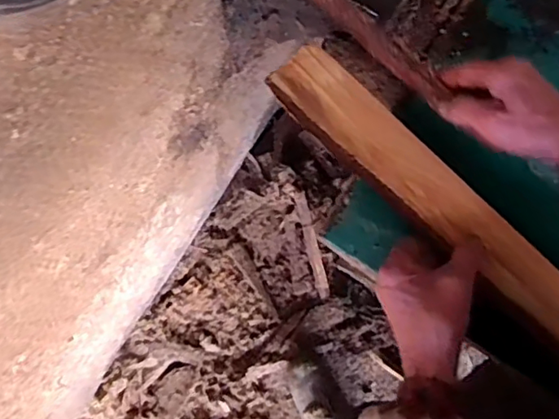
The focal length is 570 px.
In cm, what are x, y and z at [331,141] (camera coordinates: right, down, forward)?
(4.9, -6.5, 52.8)

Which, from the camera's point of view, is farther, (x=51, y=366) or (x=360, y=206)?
(x=51, y=366)

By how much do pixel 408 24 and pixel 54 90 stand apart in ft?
1.179

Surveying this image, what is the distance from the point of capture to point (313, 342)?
1.317 m

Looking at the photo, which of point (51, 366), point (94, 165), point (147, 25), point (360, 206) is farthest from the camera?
point (51, 366)

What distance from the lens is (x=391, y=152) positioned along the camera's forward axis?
53.3 centimetres

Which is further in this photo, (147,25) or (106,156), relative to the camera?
(106,156)

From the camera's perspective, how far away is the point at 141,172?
632 millimetres

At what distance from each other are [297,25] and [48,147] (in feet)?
1.115

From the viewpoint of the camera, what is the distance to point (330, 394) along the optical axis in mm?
1263

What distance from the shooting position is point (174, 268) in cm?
126.4

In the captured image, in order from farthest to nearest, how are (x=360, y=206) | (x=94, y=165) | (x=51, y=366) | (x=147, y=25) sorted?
(x=51, y=366), (x=360, y=206), (x=94, y=165), (x=147, y=25)

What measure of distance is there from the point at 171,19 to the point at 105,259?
36.4cm

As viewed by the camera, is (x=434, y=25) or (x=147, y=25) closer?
(x=147, y=25)

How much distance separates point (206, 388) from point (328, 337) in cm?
28.9

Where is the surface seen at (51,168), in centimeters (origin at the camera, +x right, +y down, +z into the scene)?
(-17.2, -3.3, 43.0)

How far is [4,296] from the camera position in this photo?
49.2 cm

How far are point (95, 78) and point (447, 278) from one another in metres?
0.323

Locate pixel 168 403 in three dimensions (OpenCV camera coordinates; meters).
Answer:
(-0.239, 0.412, 1.296)

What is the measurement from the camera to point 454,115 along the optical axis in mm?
474

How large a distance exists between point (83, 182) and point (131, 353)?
2.660ft

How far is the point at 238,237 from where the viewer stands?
133.1 cm

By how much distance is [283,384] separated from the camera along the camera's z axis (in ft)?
4.307
